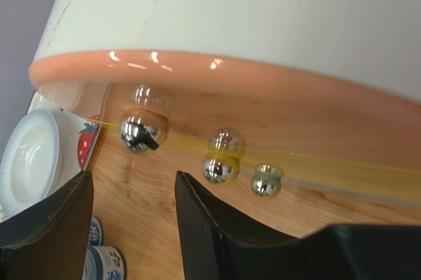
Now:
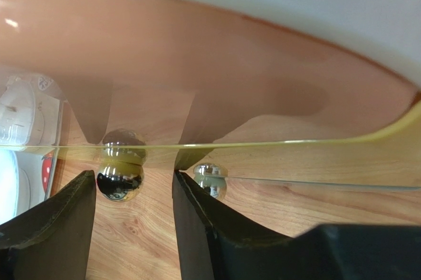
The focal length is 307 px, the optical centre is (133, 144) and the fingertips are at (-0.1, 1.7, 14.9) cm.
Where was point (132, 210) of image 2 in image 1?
[171, 192]
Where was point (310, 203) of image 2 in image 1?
[342, 210]
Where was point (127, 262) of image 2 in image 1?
[160, 237]
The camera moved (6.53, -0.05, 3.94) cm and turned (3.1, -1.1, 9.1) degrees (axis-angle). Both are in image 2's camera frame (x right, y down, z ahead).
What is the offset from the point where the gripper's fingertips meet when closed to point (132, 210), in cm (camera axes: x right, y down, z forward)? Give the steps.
Match in image 1: (171, 192)
Lens distortion: small
Corrected for the turn = (171, 192) rotated by (-3.1, 1.1, -9.1) degrees = (186, 202)
Parallax in x = 186 - 132 = 54 px
Pixels from centre = 186 - 133 = 53 px
Depth = (focal length * move right - pixels from centre * move ahead) / parallax = (307 * 6.53 - 53 * 3.94) / 54 = (2004.71 - 208.82) / 54 = 1795.89 / 54 = 33.3 cm
Right of the camera = (x - centre x) * depth / focal length = (132 - 133) * 33.3 / 307 = -0.1 cm
Down from the camera = (y - centre y) * depth / focal length = (210 - 144) * 33.3 / 307 = 7.2 cm
Offset = (right, down, depth) - fingertips = (-0.1, 7.2, 33.3) - (-0.1, 1.7, 14.9) = (0.0, 5.5, 18.4) cm
Is that point where the fingertips would close? no
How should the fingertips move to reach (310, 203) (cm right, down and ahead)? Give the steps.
Match in image 1: (342, 210)
Lens distortion: small
Corrected for the turn = (342, 210) rotated by (-3.1, 1.1, -9.1) degrees = (362, 193)
Parallax in x = 362 - 310 = 52 px
Pixels from centre = 362 - 133 = 229 px
Depth = (focal length * move right - pixels from centre * move ahead) / parallax = (307 * 6.53 - 229 * 3.94) / 52 = (2004.71 - 902.26) / 52 = 1102.45 / 52 = 21.2 cm
Right of the camera = (x - centre x) * depth / focal length = (310 - 133) * 21.2 / 307 = 12.2 cm
Down from the camera = (y - centre y) * depth / focal length = (203 - 144) * 21.2 / 307 = 4.1 cm
Offset = (right, down, depth) - fingertips = (12.2, 4.1, 21.2) - (-0.1, 1.7, 14.9) = (12.3, 2.4, 6.3) cm
Is that point where the fingertips would close? no
